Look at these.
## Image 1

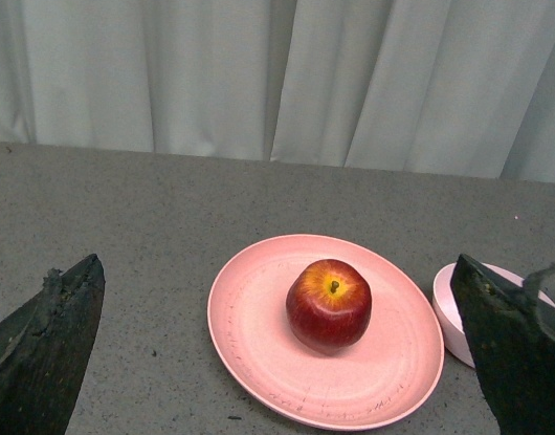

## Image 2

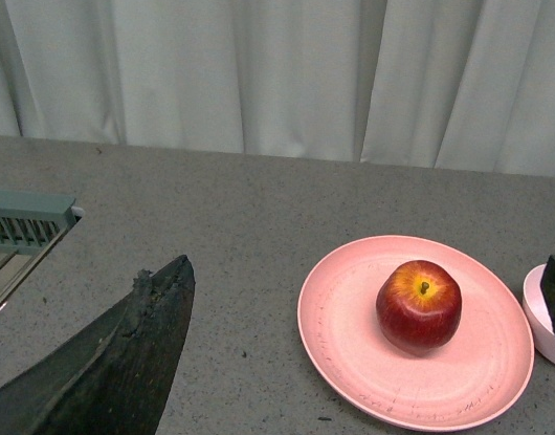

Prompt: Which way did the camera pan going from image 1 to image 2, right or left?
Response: Left.

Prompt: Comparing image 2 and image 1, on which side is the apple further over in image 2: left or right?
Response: Right.

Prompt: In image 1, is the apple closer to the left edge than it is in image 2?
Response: Yes.

